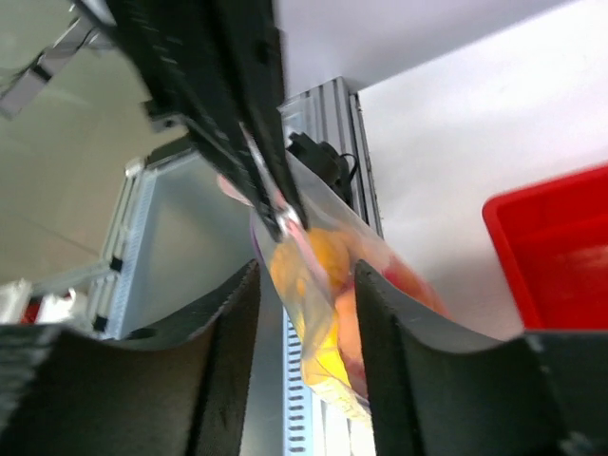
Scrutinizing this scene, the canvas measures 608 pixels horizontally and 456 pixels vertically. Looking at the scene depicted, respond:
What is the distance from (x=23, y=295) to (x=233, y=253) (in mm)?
519

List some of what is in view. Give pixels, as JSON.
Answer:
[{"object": "bag", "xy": [328, 313]}]

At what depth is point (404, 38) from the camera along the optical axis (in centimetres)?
64.1

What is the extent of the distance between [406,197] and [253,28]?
40.0 centimetres

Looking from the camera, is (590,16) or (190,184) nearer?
(590,16)

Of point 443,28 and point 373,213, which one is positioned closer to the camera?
point 373,213

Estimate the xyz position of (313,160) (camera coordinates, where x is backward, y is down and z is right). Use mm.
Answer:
(-454, -85, 6)

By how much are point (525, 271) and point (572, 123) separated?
0.21m

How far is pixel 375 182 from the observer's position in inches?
22.06

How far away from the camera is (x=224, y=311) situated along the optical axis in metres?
0.09

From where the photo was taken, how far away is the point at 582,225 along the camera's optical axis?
0.39m

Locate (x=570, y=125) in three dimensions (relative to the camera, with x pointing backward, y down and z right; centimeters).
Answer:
(-45.5, -12.9, 32.5)

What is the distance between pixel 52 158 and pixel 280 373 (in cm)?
141.1

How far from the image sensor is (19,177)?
1350 millimetres

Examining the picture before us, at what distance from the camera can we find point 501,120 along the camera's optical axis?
508 millimetres

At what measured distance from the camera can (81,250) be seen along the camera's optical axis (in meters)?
1.54

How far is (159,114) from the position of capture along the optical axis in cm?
20.7

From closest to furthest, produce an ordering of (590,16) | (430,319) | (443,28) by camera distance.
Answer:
(430,319), (590,16), (443,28)
